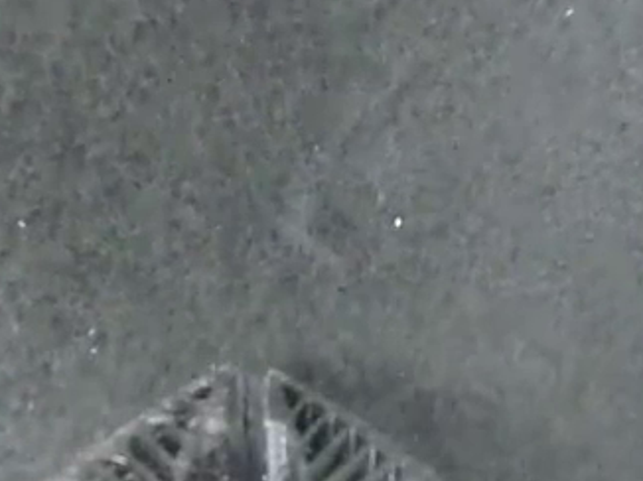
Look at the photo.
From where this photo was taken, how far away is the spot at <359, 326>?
around 5.5 in

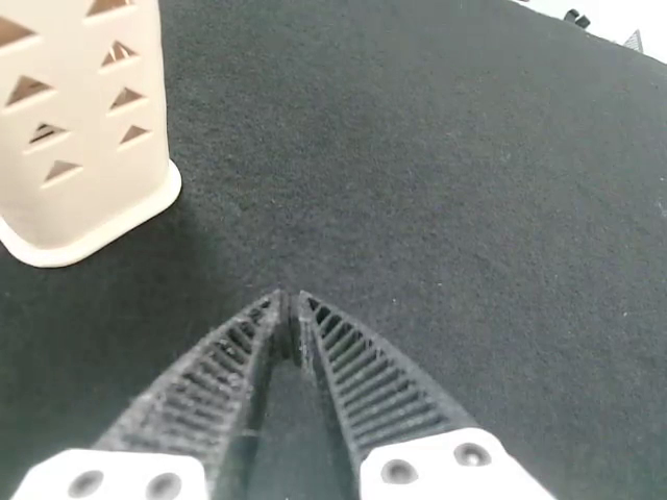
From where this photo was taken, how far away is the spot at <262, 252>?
around 8.1 in

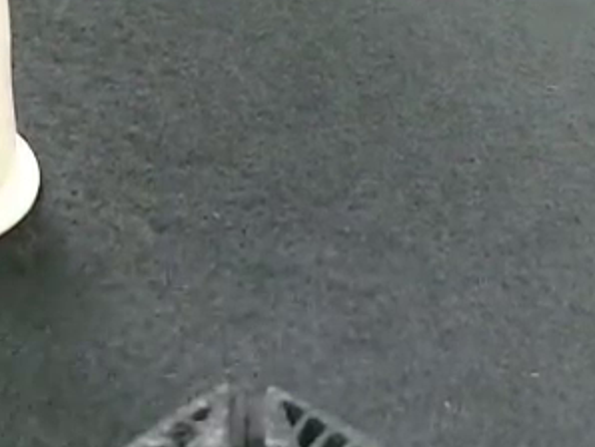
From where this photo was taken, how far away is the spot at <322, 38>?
around 10.6 in

